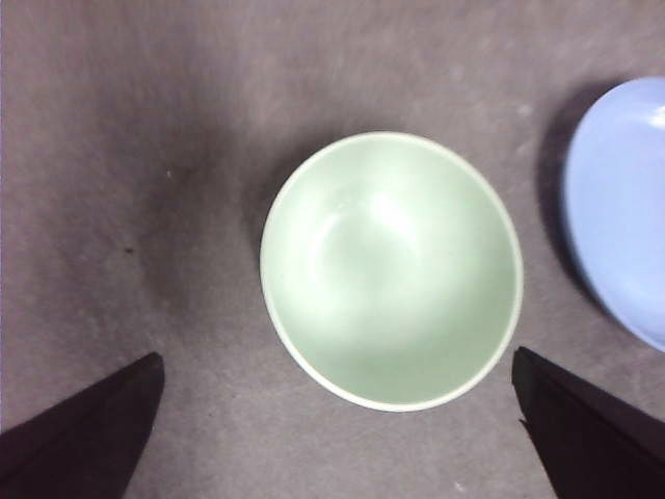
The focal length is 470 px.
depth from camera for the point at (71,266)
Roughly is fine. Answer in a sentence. Its depth is about 243 mm.
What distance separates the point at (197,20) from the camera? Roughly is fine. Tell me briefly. Maybe 284 mm.
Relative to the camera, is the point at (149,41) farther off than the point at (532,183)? No.
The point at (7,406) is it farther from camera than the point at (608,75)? No.
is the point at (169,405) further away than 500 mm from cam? No.
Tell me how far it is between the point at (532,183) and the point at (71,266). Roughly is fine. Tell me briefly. Approximately 288 mm.
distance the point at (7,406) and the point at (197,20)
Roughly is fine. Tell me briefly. roughly 233 mm
